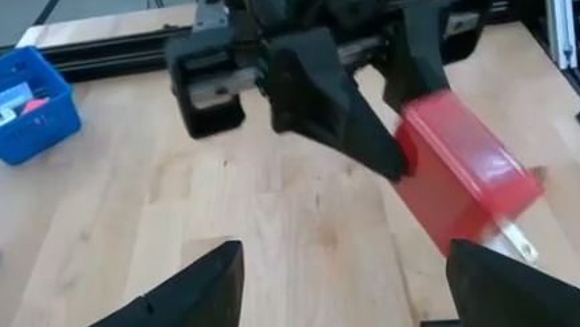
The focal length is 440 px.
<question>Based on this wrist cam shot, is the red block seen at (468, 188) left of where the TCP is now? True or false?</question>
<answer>False.</answer>
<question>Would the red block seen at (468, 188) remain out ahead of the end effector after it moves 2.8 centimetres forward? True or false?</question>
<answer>True.</answer>
